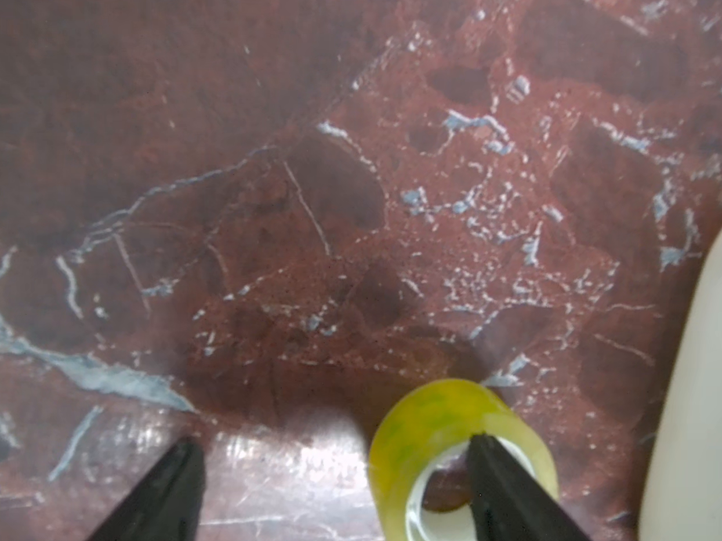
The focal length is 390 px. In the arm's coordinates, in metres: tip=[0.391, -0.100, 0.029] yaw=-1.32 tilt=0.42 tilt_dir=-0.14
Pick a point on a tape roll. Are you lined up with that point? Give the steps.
Tape roll: pixel (449, 411)
Spot straight below the gripper: (327, 423)
Error right in the picture ≈ 0.030 m
Error up in the picture ≈ 0.007 m
Picture right, in the arm's axes = (cos(yaw), sin(yaw)) = (cos(-1.32), sin(-1.32)) = (0.248, -0.969)
Picture up, in the arm's axes = (-sin(yaw), cos(yaw)) = (0.969, 0.248)
Move = error right × picture right + error up × picture up = 0.030 × (0.248, -0.969) + 0.007 × (0.969, 0.248) = (0.014, -0.027) m
New position = tip + move = (0.391, -0.100) + (0.014, -0.027) = (0.405, -0.127) m
Distance to move = √(0.014² + (-0.027)²) = 0.030 m
Lined up (within 0.02 m)? 0.030 ≥ 0.02, so no
